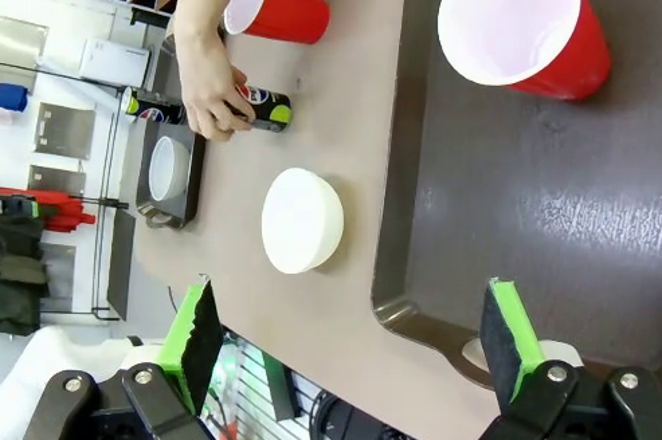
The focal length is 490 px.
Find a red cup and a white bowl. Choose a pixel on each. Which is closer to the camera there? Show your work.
Red cup: pixel (520, 30), depth: about 34.0 cm
White bowl: pixel (302, 211), depth: about 51.0 cm
Compare the depths: 34.0 < 51.0
Answer: red cup
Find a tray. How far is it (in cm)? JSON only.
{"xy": [583, 201], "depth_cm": 32.5}
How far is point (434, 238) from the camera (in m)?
0.425
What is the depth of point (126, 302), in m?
4.672
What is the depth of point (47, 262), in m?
4.301
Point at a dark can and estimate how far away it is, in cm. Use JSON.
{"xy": [141, 103], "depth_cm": 85.1}
